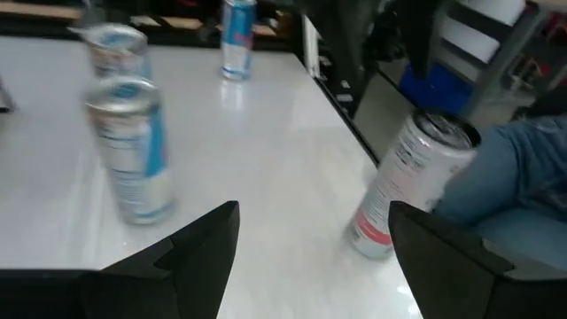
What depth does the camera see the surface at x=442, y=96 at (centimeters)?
212.9

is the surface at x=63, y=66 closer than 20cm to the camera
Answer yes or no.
no

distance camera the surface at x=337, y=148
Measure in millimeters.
434

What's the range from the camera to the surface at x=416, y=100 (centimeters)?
234.1

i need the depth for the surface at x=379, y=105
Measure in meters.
2.194

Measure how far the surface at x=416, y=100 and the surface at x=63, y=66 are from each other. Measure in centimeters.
239.2

